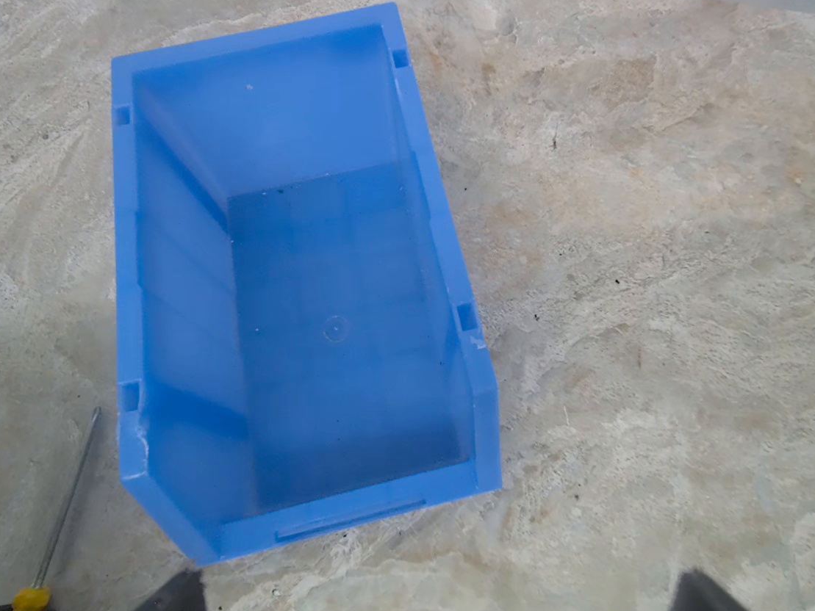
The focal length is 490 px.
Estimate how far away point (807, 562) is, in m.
0.283
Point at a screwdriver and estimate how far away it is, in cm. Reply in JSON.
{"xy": [30, 601], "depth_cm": 26.9}
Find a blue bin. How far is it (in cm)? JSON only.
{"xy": [309, 386], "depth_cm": 31.5}
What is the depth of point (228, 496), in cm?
26.3
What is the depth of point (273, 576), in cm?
28.4
